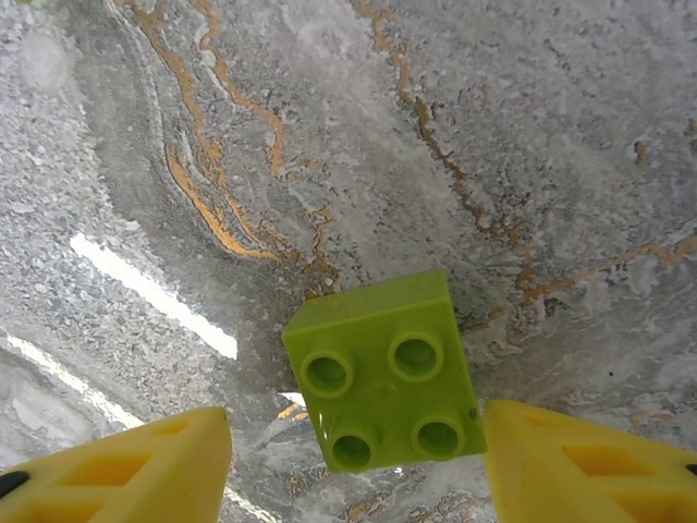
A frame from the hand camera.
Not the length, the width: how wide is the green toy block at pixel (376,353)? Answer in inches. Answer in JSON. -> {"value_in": 1.2}
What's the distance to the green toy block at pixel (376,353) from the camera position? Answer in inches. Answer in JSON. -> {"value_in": 3.0}
